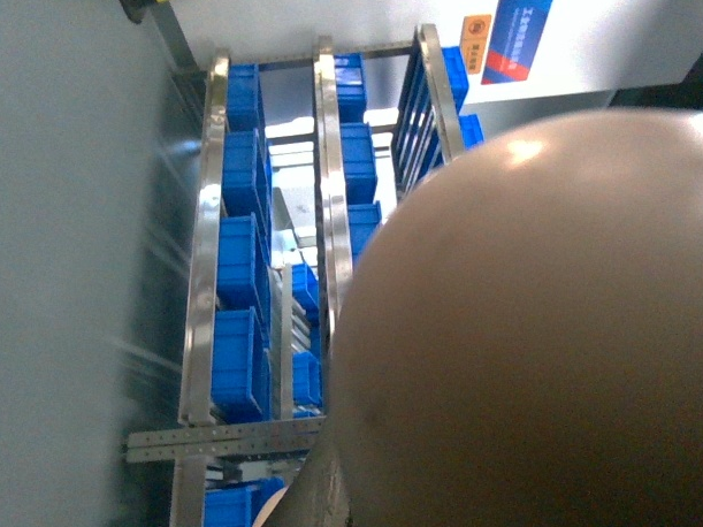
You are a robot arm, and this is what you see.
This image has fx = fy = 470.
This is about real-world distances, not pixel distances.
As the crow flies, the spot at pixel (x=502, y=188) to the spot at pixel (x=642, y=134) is 2cm.
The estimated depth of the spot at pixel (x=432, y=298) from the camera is 7cm.
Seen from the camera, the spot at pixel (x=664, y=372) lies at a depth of 5cm.
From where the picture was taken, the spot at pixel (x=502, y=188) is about 7cm away.
